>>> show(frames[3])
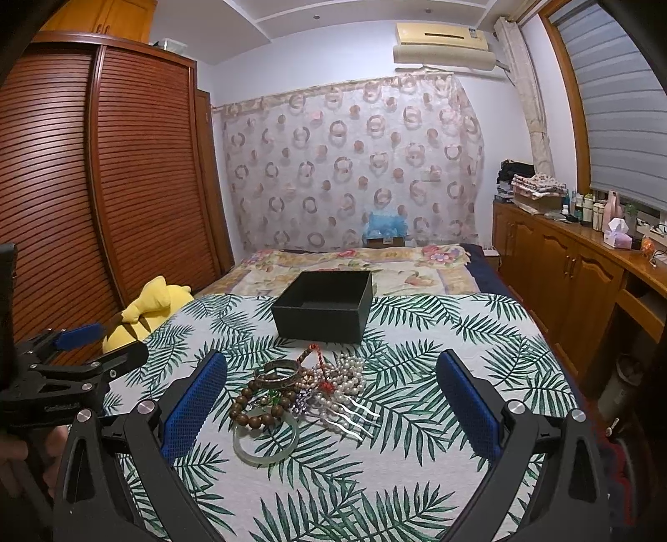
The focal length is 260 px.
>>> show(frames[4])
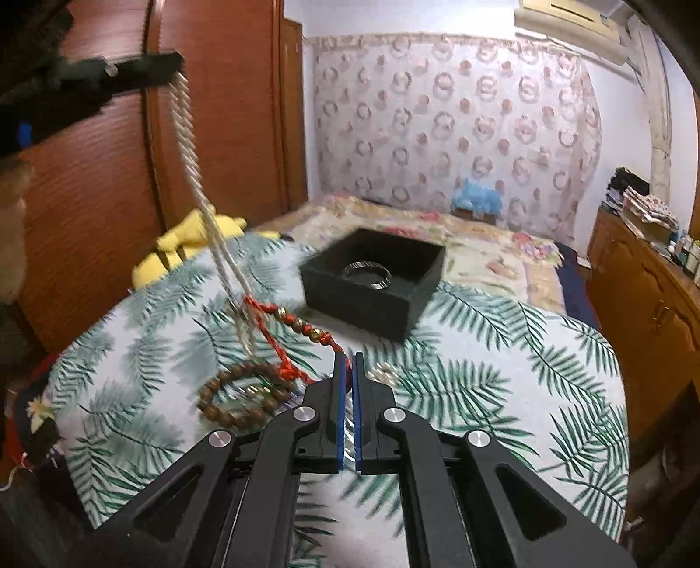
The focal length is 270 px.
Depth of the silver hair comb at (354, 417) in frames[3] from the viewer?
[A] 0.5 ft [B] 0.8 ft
B
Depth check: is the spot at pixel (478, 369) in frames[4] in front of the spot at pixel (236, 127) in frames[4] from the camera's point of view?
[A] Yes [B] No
A
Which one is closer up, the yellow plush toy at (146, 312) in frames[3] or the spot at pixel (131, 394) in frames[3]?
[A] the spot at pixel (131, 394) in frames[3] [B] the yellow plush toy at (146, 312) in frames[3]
A
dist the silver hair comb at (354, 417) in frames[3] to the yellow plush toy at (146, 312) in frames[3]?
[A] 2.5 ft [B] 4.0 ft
A
